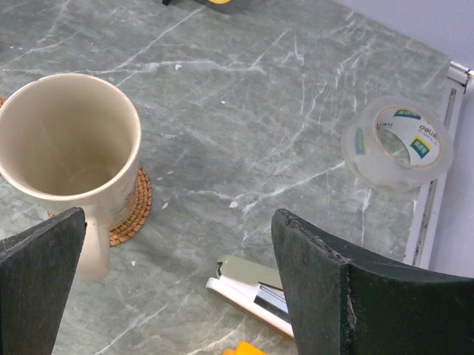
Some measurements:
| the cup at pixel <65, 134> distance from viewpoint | 26.7 cm |
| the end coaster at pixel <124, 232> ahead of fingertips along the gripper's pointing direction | 8.4 cm |
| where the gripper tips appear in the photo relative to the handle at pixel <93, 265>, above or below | above |
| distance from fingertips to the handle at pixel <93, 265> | 8.4 cm |
